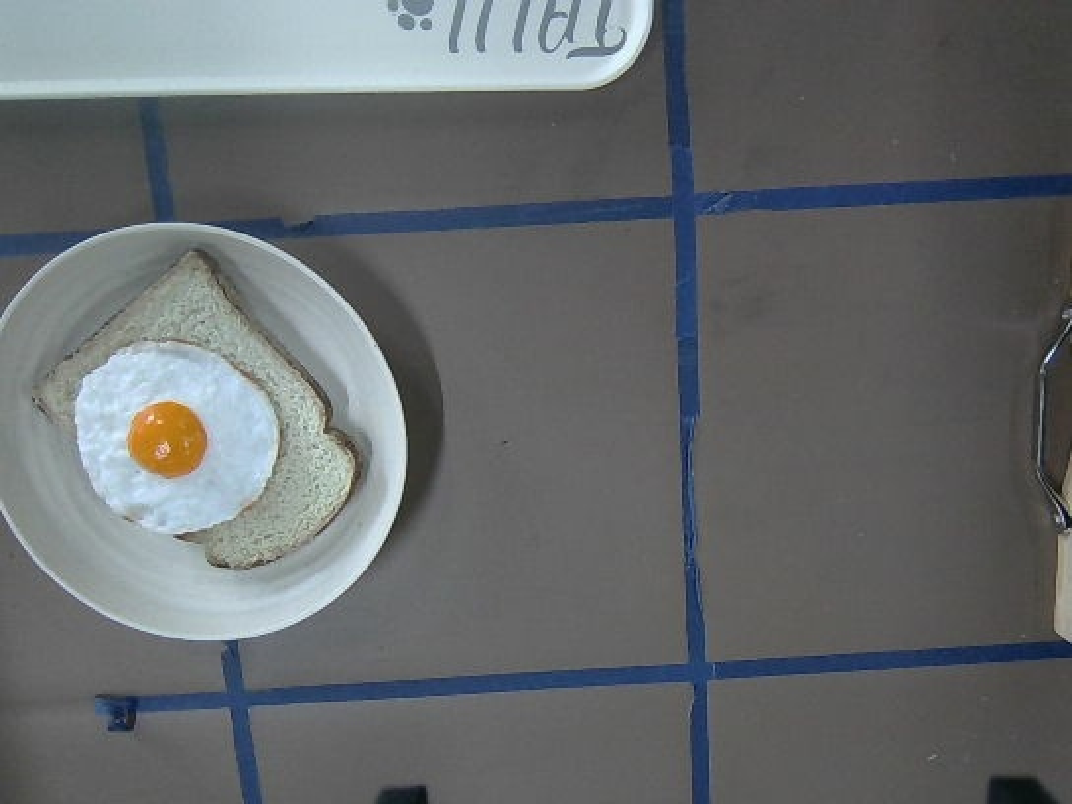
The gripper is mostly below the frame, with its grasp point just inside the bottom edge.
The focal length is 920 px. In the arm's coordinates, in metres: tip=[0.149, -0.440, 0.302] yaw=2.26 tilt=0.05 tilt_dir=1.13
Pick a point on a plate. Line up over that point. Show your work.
Plate: at (150, 582)
Going straight down, the gripper lands at: (646, 492)
Offset right in the picture ≈ -0.248 m
Offset up in the picture ≈ -0.037 m
Picture right, in the arm's axes = (cos(yaw), sin(yaw)) = (cos(2.26), sin(2.26)) = (-0.636, 0.772)
Picture up, in the arm's axes = (-sin(yaw), cos(yaw)) = (-0.772, -0.636)
Move = offset right × picture right + offset up × picture up = -0.248 × (-0.636, 0.772) + (-0.037) × (-0.772, -0.636) = (0.186, -0.168) m
Target = tip + move = (0.149, -0.440) + (0.186, -0.168) = (0.335, -0.608) m
Distance to move = √(0.186² + (-0.168)²) = 0.251 m
Lined up before moving (within 0.02 m)? 0.251 ≥ 0.02, so no
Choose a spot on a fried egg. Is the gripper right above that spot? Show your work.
Fried egg: at (178, 432)
Going straight down, the gripper lands at: (646, 492)
Offset right in the picture ≈ -0.215 m
Offset up in the picture ≈ 0.040 m
Picture right, in the arm's axes = (cos(yaw), sin(yaw)) = (cos(2.26), sin(2.26)) = (-0.636, 0.772)
Picture up, in the arm's axes = (-sin(yaw), cos(yaw)) = (-0.772, -0.636)
Move = offset right × picture right + offset up × picture up = -0.215 × (-0.636, 0.772) + 0.040 × (-0.772, -0.636) = (0.106, -0.191) m
Target = tip + move = (0.149, -0.440) + (0.106, -0.191) = (0.255, -0.631) m
Distance to move = √(0.106² + (-0.191)²) = 0.218 m
Lined up (within 0.02 m)? 0.218 ≥ 0.02, so no
